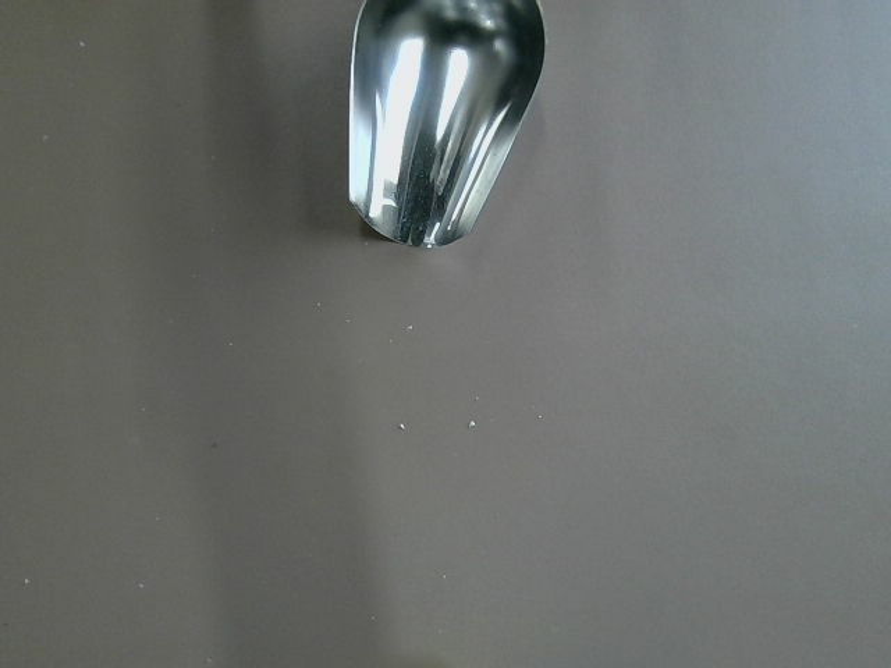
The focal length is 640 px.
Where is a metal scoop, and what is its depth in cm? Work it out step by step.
Location: (447, 70)
Edge pixels: (352, 120), (520, 124)
Span in pixels = √((520 − 352)² + (124 − 120)²) = 168 px
Real span ≈ 8.9 cm
Distance from the camera = focal length × real span ÷ span in pixels = 640 × 8.9 ÷ 168 = 33.9 cm
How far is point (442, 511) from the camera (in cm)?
36.0
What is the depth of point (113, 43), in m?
0.362
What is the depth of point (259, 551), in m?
0.361
